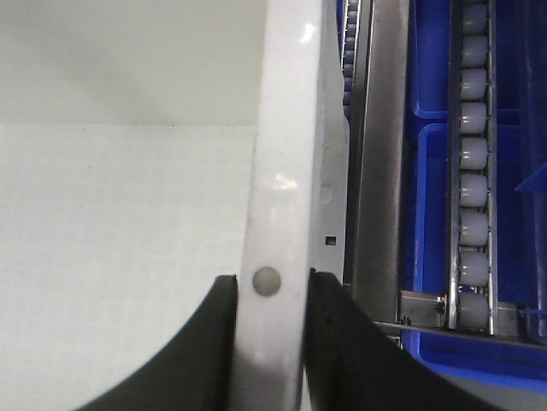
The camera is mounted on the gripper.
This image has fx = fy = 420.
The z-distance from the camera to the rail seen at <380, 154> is 378 millimeters.
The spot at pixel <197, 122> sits 341 millimeters from the camera.
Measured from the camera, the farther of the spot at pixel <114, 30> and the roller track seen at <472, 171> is the roller track seen at <472, 171>.
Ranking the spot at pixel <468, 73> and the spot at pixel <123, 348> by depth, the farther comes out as the spot at pixel <468, 73>.
